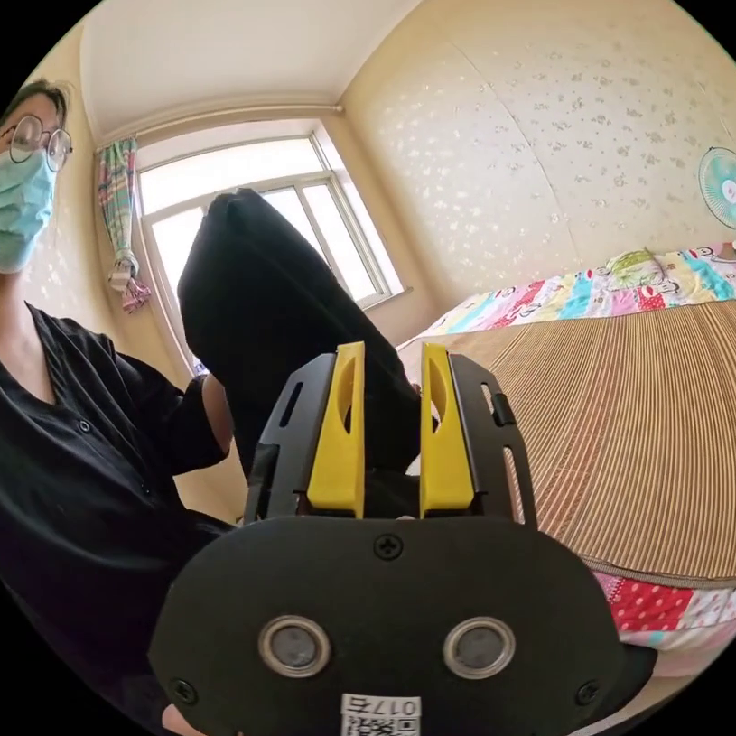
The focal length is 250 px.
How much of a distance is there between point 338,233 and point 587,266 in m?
2.057

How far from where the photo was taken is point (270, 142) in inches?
72.60

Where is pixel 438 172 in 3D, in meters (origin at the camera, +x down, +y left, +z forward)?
(-1.537, -0.533, 1.572)

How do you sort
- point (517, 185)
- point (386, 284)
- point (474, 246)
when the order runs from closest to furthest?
point (517, 185), point (474, 246), point (386, 284)

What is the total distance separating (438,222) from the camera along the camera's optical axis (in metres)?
1.843

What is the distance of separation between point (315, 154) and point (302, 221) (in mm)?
891

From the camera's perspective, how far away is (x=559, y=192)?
1.010 meters

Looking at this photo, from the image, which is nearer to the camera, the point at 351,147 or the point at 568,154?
the point at 568,154

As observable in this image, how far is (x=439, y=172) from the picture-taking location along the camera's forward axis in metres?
1.564

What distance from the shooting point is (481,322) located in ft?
4.190

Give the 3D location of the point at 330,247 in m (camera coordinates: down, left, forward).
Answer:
(-1.079, 0.358, 2.124)

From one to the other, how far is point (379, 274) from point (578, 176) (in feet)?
5.900

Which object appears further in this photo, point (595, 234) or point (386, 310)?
point (386, 310)

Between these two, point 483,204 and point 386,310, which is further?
point 386,310

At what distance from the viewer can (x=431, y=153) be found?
1.515 metres

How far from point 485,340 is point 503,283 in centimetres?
100.0

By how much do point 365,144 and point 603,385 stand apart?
2.762 m

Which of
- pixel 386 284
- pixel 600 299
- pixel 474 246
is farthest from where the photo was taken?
pixel 386 284

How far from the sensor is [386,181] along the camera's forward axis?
6.553ft

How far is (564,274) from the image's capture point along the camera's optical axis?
1.235 metres

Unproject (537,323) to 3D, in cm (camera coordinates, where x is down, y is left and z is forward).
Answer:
(-17.5, -69.6, 88.3)

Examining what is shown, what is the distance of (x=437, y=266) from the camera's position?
6.904ft

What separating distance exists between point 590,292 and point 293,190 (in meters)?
2.470
